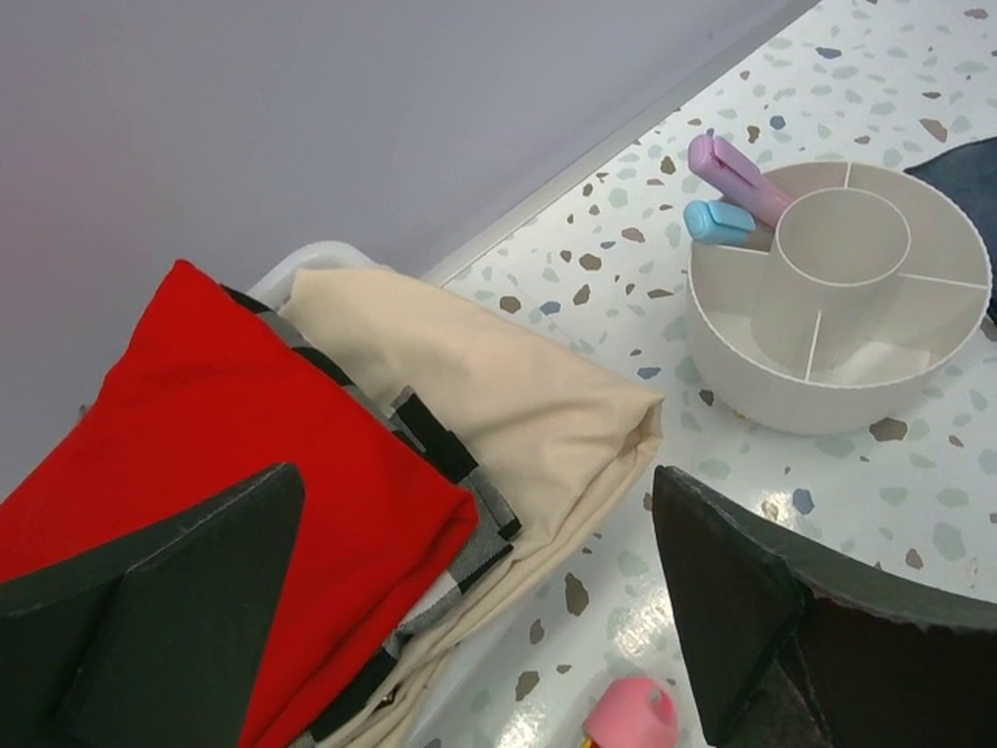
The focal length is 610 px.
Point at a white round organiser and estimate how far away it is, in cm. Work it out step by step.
Pixel: (821, 334)
Edges: (721, 398), (942, 195)
Apparent size = √((942 - 721)² + (398 - 195)²) = 300 px
Real size ≈ 16.1 cm
Depth = focal length × real size / apparent size = 610 × 16.1 / 300 = 32.7 cm
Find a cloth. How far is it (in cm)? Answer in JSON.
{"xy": [563, 432], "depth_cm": 28.8}
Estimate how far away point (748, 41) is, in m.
0.550
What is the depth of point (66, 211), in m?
0.326
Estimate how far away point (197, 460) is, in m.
0.282
